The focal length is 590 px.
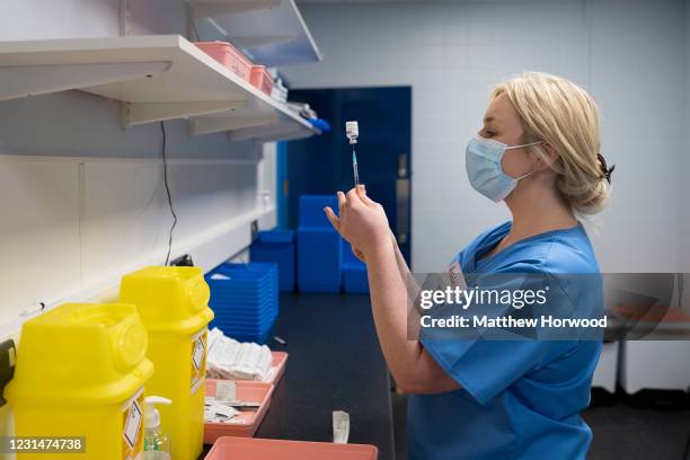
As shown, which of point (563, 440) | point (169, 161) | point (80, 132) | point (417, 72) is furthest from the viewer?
point (417, 72)

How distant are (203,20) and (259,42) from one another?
1.12 ft

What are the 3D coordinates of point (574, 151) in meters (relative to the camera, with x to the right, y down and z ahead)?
(0.45, -0.15, 1.15)

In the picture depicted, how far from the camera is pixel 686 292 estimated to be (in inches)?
157

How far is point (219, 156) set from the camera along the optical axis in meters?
2.52

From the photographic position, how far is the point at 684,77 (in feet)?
13.6

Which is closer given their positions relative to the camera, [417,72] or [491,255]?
[491,255]

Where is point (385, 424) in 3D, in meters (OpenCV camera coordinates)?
(0.10, 0.47, 1.41)

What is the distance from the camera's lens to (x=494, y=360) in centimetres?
105

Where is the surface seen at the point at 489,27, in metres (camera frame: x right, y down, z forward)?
(1.04, -1.45, 4.22)

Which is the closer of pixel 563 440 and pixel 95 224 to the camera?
pixel 563 440

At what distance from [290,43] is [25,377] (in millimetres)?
1953

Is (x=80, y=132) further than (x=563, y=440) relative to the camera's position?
Yes

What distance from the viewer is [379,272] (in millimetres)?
1139

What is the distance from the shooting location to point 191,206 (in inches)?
84.9

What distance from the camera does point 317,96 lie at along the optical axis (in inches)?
170

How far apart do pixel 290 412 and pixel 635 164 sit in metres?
3.64

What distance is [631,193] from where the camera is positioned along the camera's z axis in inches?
167

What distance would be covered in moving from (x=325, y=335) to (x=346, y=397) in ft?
2.09

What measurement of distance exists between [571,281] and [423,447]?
48 centimetres

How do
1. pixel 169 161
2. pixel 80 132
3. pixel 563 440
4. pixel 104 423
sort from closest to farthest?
1. pixel 104 423
2. pixel 563 440
3. pixel 80 132
4. pixel 169 161

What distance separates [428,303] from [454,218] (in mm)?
3182

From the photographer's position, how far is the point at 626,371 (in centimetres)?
349
